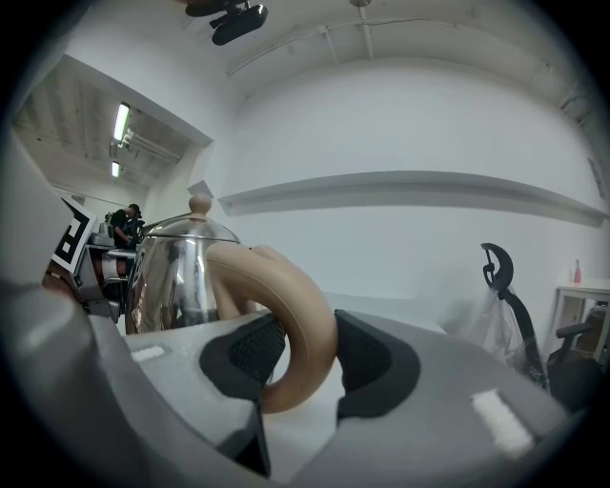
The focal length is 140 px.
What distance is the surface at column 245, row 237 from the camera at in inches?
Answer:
43.5 in
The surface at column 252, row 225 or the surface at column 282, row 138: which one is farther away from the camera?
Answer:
the surface at column 252, row 225
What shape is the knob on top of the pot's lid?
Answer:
It is rounded, roughly like a ball.
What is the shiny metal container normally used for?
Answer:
It is normally used for holding and pouring hot drinks or water.
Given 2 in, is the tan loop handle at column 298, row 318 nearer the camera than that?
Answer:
no
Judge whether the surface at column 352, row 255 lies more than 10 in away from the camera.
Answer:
yes
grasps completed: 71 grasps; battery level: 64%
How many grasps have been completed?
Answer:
71 grasps have been completed.
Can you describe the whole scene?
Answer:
A gripper with black pads is around the tan handle of a shiny metal pot with a lid. Behind it is a white-walled room with a long ledge, a black chair on the right and a person in dark clothes in the background on the left. Long lights are on the ceiling at the left.
